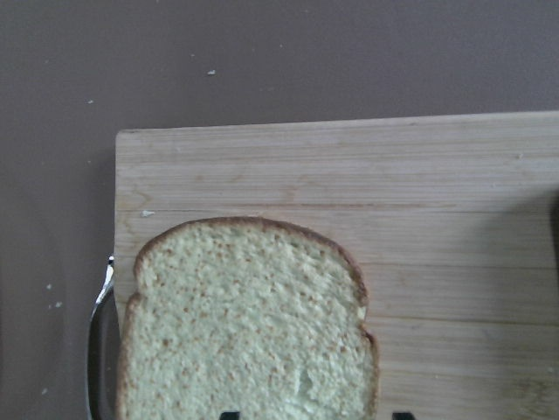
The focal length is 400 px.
Input: What's the range from the camera to point (506,107) in millimetres? Digits only.
Output: 185
Input: How far does point (321,177) lie from the point of view of this shot in millimetres? Digits only.
Output: 184
Input: Which of point (368,388) and point (118,151) is at the greater distance from the camera?
Output: point (118,151)
Input: Given point (127,221) and point (433,387), return the one closer to the camera.
Output: point (433,387)
Input: Could you estimate how far point (474,248) is from the camera in millimetres? Digits only.
Output: 169
Input: Q: distance between point (118,151) and point (433,387) in millimetres? Digits only.
Output: 183
